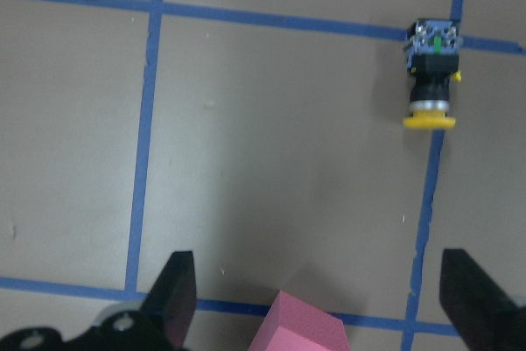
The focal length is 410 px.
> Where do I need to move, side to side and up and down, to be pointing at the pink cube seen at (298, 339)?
6 mm to the left; 107 mm down
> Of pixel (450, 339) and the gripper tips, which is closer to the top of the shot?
the gripper tips
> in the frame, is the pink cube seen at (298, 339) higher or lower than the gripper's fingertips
lower
